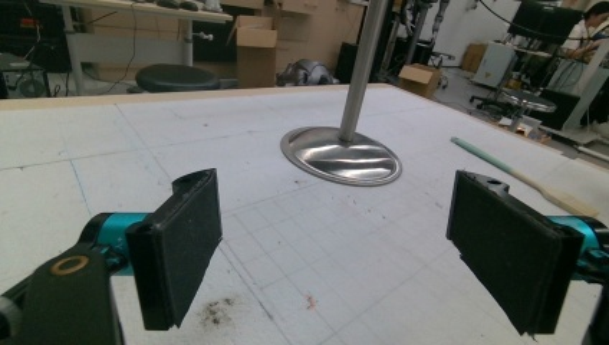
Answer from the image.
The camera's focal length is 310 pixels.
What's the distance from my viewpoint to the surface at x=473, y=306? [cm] 21.0 centimetres.
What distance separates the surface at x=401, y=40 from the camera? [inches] 140.7 inches.
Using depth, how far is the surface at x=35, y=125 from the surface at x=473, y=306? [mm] 430 millimetres.
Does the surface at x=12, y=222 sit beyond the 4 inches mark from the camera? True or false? True.
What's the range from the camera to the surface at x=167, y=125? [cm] 37.0 centimetres.
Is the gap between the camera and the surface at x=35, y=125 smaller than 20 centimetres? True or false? False.
